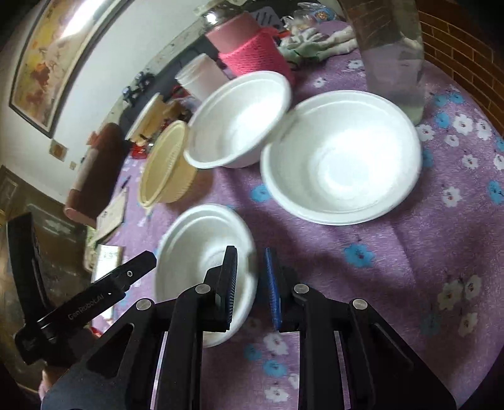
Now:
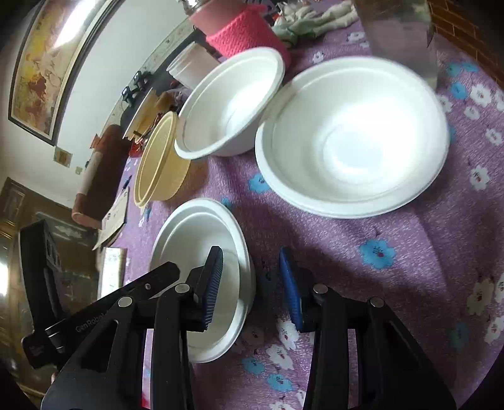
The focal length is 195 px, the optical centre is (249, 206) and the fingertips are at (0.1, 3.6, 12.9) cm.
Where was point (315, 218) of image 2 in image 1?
[308, 225]
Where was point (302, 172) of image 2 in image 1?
[299, 186]
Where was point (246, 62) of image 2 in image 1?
[254, 82]
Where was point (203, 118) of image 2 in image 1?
[211, 130]
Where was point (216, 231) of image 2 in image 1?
[224, 234]
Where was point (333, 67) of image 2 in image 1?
[332, 97]
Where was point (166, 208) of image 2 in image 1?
[169, 210]
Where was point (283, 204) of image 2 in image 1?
[281, 212]
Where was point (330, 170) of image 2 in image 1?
[323, 186]
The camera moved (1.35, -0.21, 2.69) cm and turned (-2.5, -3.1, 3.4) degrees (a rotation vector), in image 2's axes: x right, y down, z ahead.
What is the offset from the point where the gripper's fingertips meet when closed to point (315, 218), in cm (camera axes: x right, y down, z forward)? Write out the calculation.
Match in image 1: (308, 225)
Lens distortion: small
With the camera's turn undone = (308, 225) rotated by (2.5, 3.1, -3.4) degrees = (320, 213)
Disparity in x = 320 − 315 = 5 px, too small to triangulate
Depth by eye ≈ 13.3 cm
Right of the camera ≈ 4.7 cm
Down from the camera ≈ 0.9 cm
Offset = (right, down, depth) − fingertips = (4.7, 0.9, 13.3) − (0.1, 3.6, 12.9) = (4.6, -2.7, 0.4) cm
Would the fingertips close on that exact spot? no
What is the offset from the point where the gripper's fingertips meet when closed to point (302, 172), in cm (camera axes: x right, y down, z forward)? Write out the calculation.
Match in image 1: (299, 186)
Lens distortion: small
With the camera's turn undone = (299, 186) rotated by (2.5, 3.1, -3.4) degrees = (309, 174)
Disparity in x = 309 − 302 = 7 px, too small to triangulate
Depth by eye ≈ 13.1 cm
Right of the camera = (x − centre x) × depth / focal length = (302 − 249) × 13.1 / 195 = 3.6 cm
Down from the camera = (y − centre y) × depth / focal length = (172 − 206) × 13.1 / 195 = -2.3 cm
Offset = (right, down, depth) − fingertips = (3.6, -2.3, 13.1) − (0.1, 3.6, 12.9) = (3.5, -5.9, 0.2) cm
Would the fingertips close on that exact spot? no
